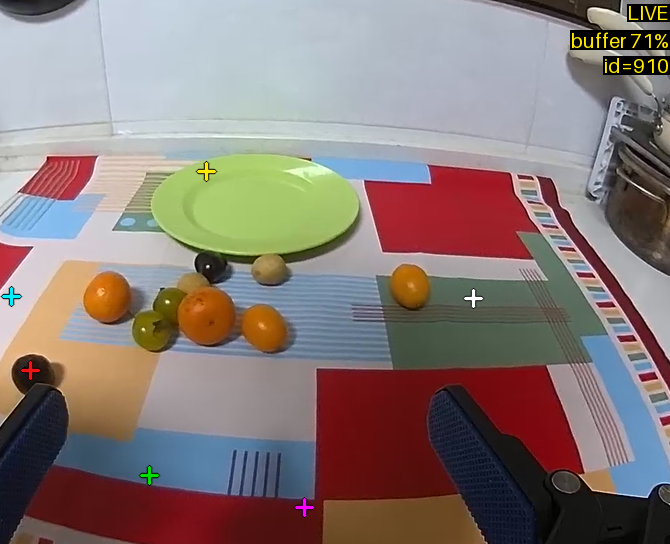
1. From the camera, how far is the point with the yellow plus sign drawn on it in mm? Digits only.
499
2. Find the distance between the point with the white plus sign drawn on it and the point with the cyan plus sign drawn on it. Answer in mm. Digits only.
417
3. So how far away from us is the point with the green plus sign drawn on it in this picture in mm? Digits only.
218
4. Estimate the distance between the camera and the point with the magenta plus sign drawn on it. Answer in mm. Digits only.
219
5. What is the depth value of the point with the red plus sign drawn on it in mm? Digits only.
234
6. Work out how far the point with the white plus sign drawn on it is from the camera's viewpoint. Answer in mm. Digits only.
385
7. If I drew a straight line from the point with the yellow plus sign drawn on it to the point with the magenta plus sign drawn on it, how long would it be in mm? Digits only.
401
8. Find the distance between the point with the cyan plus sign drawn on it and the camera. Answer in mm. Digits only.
313
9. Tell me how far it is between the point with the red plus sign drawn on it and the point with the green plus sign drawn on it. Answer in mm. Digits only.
109
